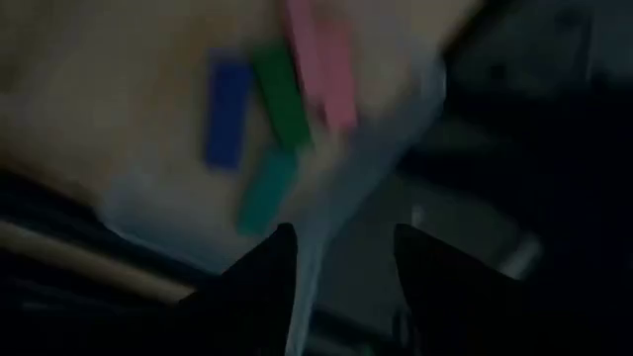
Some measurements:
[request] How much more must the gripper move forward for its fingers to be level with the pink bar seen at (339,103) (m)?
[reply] About 0.135 m, forward only.
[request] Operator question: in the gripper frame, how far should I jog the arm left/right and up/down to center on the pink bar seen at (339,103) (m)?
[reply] It's 0.004 m to the right and 0.030 m up.
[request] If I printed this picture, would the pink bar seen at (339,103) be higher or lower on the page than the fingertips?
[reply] In the picture, the pink bar seen at (339,103) appears higher than the fingertips.
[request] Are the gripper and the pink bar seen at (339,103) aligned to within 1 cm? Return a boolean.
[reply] False
